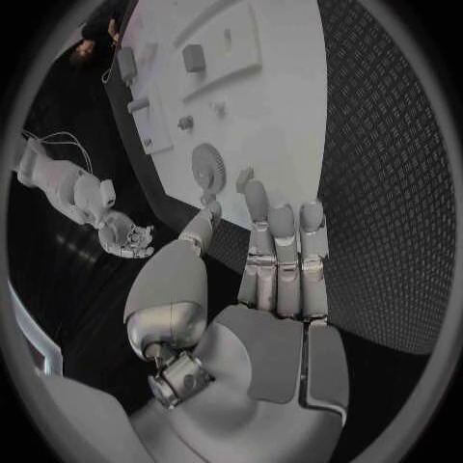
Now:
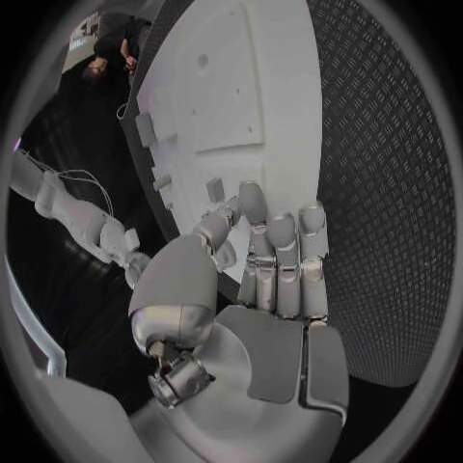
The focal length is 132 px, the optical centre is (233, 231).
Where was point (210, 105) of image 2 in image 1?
out of view
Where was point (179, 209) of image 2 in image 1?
[158, 141]
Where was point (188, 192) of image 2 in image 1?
[167, 108]
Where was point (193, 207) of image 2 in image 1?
[172, 128]
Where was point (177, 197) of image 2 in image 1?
[156, 125]
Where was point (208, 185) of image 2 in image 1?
[186, 52]
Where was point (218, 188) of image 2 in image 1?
[198, 55]
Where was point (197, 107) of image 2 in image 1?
out of view
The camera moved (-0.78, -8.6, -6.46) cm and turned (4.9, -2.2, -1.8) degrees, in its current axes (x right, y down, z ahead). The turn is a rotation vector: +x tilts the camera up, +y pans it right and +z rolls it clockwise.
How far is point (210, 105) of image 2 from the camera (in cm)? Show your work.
Match in image 1: out of view, so can't triangulate
Estimated depth ≈ 11.6 cm
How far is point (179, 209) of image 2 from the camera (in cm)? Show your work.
Match in image 1: (158, 141)
Lens distortion: too large to triangulate
Estimated depth ≈ 29.3 cm
